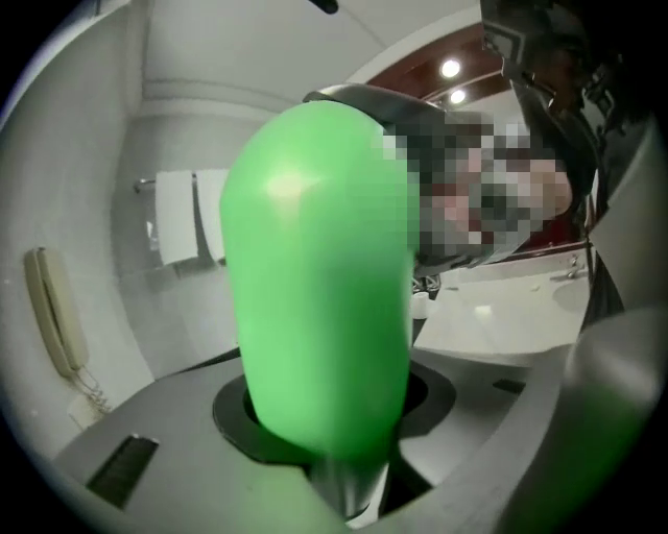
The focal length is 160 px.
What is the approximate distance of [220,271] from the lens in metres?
0.565

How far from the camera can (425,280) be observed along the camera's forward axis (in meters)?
0.922

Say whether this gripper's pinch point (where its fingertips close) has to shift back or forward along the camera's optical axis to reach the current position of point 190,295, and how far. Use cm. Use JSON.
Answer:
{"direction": "forward", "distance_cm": 36.1}

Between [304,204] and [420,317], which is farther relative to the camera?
[420,317]

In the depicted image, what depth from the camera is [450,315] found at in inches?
21.87

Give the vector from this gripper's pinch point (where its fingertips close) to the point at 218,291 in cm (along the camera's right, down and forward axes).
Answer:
(-47.2, 7.4, 43.8)

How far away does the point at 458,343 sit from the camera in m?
0.395

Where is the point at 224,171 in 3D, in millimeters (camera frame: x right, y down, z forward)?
(-463, -381, 540)

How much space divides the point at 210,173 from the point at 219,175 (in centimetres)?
4.1

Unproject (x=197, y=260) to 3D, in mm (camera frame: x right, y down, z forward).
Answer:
(-534, 0, 507)

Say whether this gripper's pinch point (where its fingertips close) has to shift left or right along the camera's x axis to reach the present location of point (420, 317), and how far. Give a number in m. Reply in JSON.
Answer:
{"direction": "right", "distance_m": 0.382}

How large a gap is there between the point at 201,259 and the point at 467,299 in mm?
1192

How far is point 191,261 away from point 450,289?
128.6 cm

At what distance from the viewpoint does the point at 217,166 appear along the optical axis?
1.920 feet

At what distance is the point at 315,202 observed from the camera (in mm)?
41

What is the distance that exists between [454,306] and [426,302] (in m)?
0.155

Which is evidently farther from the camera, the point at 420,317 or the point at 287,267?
the point at 420,317

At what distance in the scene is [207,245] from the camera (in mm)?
533

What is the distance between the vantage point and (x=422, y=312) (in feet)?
2.039

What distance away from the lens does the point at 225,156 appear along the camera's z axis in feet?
2.013

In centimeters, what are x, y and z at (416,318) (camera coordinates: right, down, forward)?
(37.8, 26.5, 63.3)

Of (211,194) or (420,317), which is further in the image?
(420,317)

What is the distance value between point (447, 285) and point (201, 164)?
1.450 metres

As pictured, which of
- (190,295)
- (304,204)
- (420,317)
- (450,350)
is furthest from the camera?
(420,317)

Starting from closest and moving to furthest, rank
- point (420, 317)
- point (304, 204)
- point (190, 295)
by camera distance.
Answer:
point (304, 204)
point (190, 295)
point (420, 317)

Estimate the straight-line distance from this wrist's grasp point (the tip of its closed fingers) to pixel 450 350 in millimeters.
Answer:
514

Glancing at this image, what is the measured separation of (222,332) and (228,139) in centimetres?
95.6
